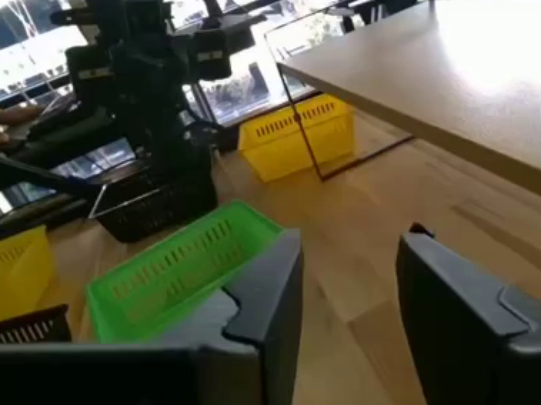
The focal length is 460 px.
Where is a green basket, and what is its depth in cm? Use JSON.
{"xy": [149, 293], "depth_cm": 40.9}
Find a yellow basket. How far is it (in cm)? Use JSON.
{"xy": [273, 147], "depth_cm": 58.6}
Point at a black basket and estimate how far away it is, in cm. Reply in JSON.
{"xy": [146, 203], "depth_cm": 56.8}
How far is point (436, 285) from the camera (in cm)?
8.0
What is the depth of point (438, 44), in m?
0.36
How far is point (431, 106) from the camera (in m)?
0.25
